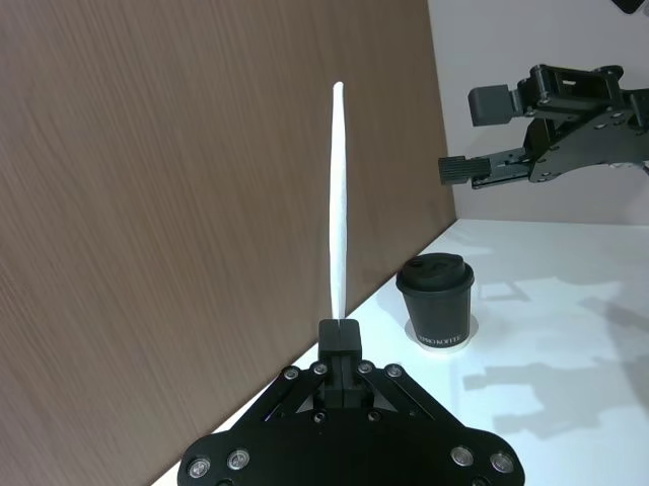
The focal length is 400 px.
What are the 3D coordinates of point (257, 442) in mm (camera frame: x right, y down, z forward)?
(-20, 59, 119)

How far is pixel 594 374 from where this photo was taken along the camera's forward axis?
0.41m

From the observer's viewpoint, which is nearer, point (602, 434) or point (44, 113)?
point (44, 113)

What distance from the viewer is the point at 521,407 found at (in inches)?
15.43

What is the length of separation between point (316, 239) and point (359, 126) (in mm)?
192

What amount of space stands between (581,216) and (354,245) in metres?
0.44

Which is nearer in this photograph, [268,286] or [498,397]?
[498,397]

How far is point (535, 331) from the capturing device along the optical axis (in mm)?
489

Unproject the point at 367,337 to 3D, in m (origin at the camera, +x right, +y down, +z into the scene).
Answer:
(0.061, 0.129, 0.557)

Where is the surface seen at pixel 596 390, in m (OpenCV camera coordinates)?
(0.270, 0.144, 0.390)

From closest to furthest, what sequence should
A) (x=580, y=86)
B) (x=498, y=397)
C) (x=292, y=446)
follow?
(x=292, y=446) < (x=580, y=86) < (x=498, y=397)

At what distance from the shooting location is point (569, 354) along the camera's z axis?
1.448ft

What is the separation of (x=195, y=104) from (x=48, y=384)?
0.956 feet

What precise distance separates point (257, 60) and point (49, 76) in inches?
8.63

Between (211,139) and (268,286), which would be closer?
(211,139)

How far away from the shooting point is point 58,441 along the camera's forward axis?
342 millimetres

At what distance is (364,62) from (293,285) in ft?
1.17

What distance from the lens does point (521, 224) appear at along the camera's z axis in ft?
2.56

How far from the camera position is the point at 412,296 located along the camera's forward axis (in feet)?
1.49

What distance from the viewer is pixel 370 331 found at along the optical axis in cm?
56.8

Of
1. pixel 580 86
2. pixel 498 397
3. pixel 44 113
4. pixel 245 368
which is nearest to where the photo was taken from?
pixel 580 86

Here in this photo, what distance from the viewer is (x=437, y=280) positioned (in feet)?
1.46

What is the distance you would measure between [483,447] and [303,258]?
43.9 cm
